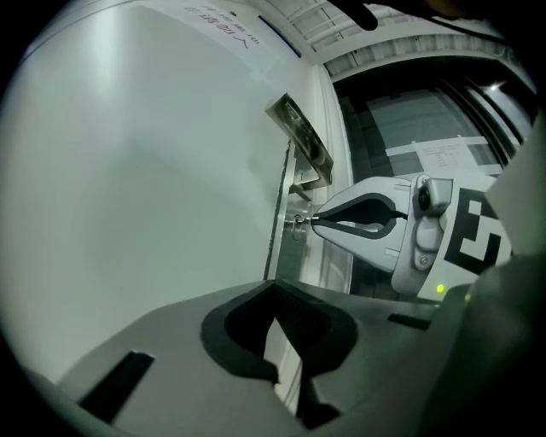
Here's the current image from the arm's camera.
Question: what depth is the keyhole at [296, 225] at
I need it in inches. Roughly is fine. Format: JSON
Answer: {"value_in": 7}

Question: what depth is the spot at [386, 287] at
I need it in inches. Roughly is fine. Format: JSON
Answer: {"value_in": 14}

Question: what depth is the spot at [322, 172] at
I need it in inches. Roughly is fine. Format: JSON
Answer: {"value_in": 6}

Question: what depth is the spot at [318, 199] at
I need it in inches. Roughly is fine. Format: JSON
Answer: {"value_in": 9}

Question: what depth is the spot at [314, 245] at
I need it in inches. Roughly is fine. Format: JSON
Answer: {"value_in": 8}

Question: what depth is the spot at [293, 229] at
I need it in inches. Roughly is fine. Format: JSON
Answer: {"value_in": 7}

